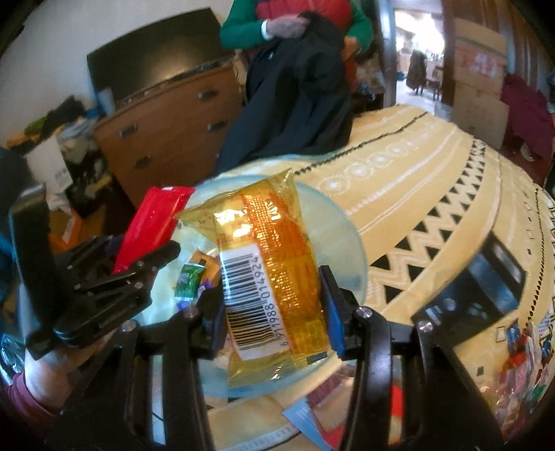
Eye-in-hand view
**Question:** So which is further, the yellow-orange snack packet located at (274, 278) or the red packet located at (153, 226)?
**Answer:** red packet

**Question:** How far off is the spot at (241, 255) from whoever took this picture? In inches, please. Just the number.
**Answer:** 3.8

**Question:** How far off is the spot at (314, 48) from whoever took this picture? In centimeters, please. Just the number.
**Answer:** 41.1

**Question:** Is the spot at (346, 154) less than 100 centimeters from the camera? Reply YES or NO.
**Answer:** YES

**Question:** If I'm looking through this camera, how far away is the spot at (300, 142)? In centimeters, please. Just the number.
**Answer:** 55.5

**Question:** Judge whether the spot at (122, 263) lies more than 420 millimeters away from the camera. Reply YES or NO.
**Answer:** NO

